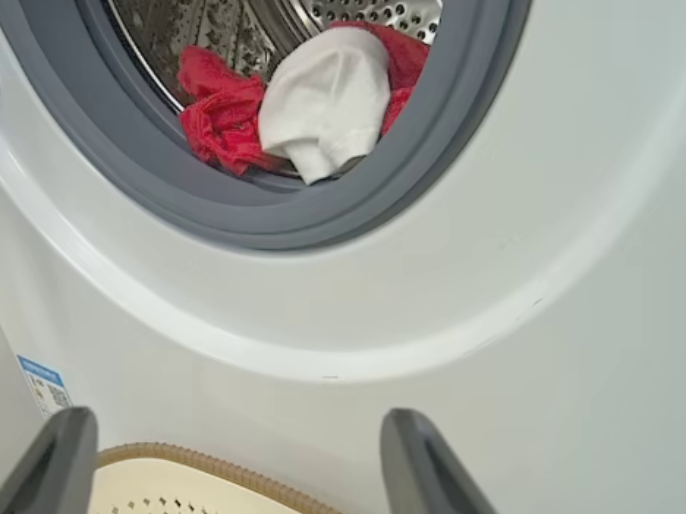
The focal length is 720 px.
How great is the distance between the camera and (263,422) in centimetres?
46.8

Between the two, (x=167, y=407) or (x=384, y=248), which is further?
(x=167, y=407)

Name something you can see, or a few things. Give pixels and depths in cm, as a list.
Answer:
- clothes [327,100]: 44.7 cm

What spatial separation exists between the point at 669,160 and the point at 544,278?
0.070 meters

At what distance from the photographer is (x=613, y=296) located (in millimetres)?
304

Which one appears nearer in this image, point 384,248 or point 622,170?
point 622,170

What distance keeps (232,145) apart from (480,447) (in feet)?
0.793

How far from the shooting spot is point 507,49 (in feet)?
0.994

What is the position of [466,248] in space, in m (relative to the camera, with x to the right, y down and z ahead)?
(0.054, -0.003, 0.350)

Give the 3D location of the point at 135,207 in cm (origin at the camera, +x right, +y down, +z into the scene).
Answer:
(-13.7, -3.4, 46.4)

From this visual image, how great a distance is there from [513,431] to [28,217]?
0.357 metres

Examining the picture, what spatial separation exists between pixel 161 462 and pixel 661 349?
0.341 meters

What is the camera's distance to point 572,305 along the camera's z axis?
314mm

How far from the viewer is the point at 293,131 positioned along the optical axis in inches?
17.96

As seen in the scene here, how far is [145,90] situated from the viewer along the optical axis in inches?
19.94

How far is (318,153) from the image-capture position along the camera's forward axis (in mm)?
459

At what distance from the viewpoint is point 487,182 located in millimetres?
331

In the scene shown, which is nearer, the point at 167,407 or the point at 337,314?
the point at 337,314
